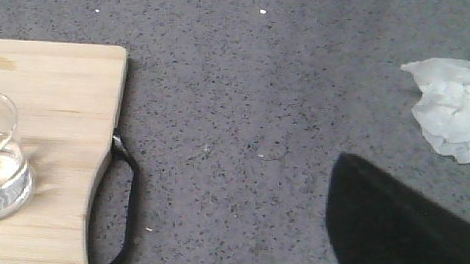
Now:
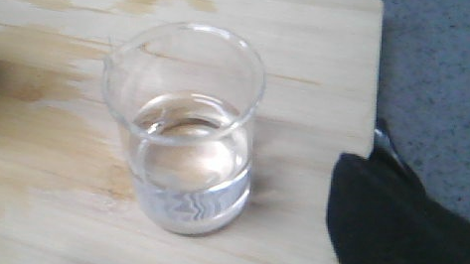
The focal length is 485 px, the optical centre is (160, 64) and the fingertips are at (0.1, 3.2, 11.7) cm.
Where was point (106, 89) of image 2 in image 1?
out of view
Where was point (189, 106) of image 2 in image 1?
out of view
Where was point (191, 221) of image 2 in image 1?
out of view
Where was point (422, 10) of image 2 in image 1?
[158, 52]
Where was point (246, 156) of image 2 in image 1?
[21, 163]
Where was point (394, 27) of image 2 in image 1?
[140, 65]
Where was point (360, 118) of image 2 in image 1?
[103, 131]
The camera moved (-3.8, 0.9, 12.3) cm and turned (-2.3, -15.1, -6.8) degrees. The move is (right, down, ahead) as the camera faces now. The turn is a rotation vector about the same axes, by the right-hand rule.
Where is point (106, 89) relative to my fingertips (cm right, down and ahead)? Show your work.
Same point in image 1: out of view, so can't triangulate
Depth by eye: about 15.3 cm
Right of the camera = (x - centre x) * depth / focal length = (106 - 160) * 15.3 / 485 = -1.7 cm
Down from the camera = (y - centre y) * depth / focal length = (89 - 64) * 15.3 / 485 = 0.8 cm
From the fingertips = (right, down, depth) - fingertips = (-1.7, 0.8, 15.3) - (0.1, 3.2, 11.7) = (-1.8, -2.4, 3.6) cm
Between the fingers? no
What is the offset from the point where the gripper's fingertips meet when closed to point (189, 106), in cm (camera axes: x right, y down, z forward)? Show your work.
Same point in image 1: out of view, so can't triangulate
Depth by eye: about 18.0 cm
Right of the camera = (x - centre x) * depth / focal length = (189 - 160) * 18.0 / 485 = 1.1 cm
Down from the camera = (y - centre y) * depth / focal length = (106 - 64) * 18.0 / 485 = 1.6 cm
From the fingertips = (right, down, depth) - fingertips = (1.1, 1.6, 18.0) - (0.1, 3.2, 11.7) = (1.0, -1.6, 6.3) cm
Between the fingers? no
